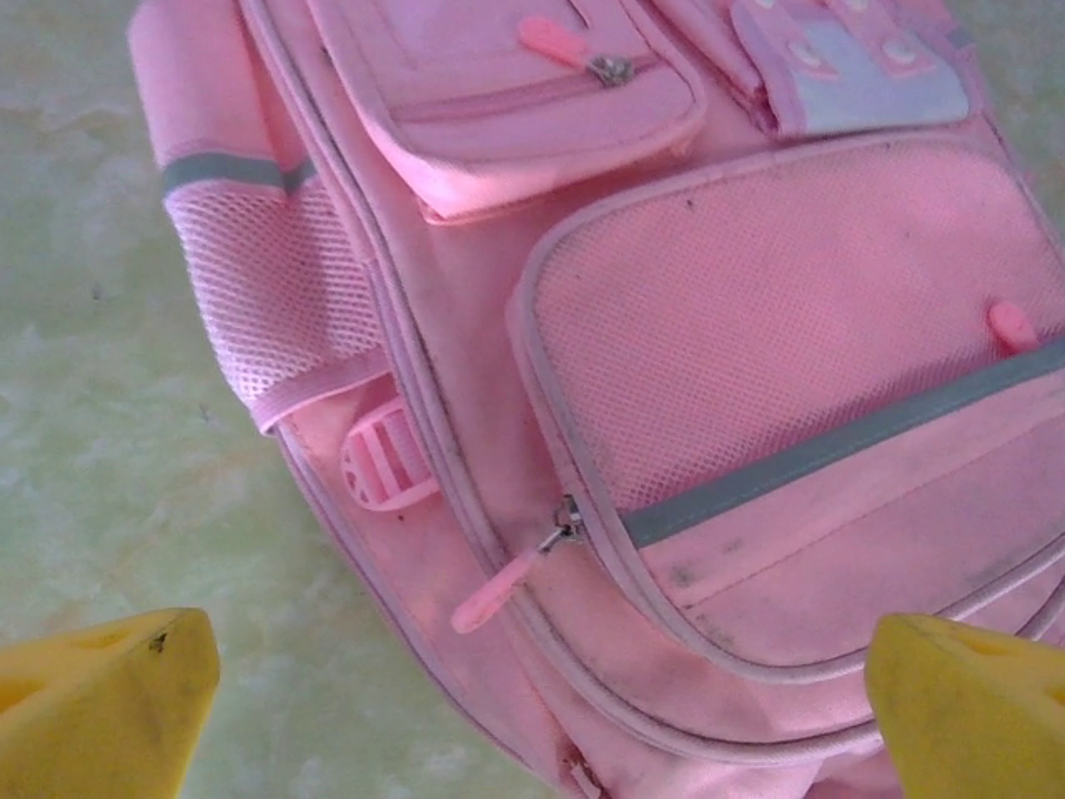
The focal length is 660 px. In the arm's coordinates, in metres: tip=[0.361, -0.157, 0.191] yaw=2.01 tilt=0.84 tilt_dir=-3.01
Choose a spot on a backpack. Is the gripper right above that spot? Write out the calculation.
Backpack: at (638, 320)
Spot straight below the gripper: (414, 590)
Error right in the picture ~ 0.048 m
Error up in the picture ~ 0.075 m
Picture right, in the arm's axes = (cos(yaw), sin(yaw)) = (cos(2.01), sin(2.01)) = (-0.425, 0.905)
Picture up, in the arm's axes = (-sin(yaw), cos(yaw)) = (-0.905, -0.425)
Move = error right * picture right + error up * picture up = 0.048 * (-0.425, 0.905) + 0.075 * (-0.905, -0.425) = (-0.088, 0.012) m
Goal = tip + move = (0.361, -0.157) + (-0.088, 0.012) = (0.273, -0.145) m
Length of the move = sqrt((-0.088)**2 + 0.012**2) = 0.089 m
Lined up (within 0.02 m)? 0.089 >= 0.02, so no
